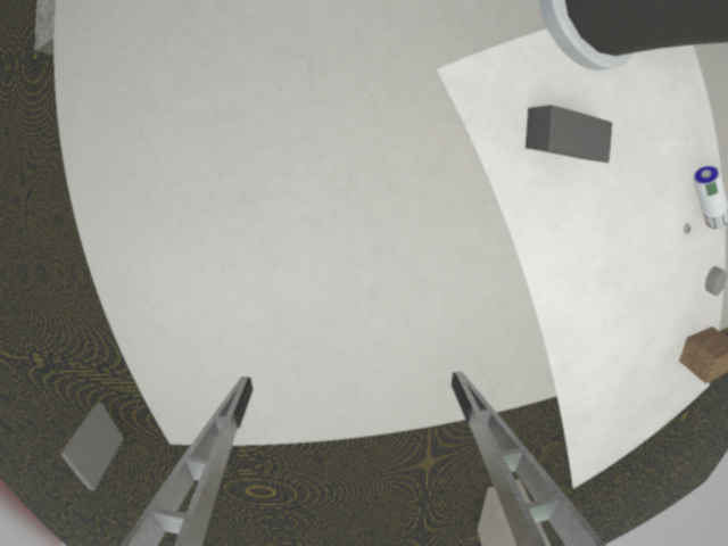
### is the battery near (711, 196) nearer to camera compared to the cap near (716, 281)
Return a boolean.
True

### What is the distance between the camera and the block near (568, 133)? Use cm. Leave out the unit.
19.0

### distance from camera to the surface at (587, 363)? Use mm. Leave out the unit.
301

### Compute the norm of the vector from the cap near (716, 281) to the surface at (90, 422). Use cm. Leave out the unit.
215.3

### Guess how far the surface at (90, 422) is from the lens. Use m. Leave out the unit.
1.243

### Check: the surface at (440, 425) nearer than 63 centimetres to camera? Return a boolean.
False

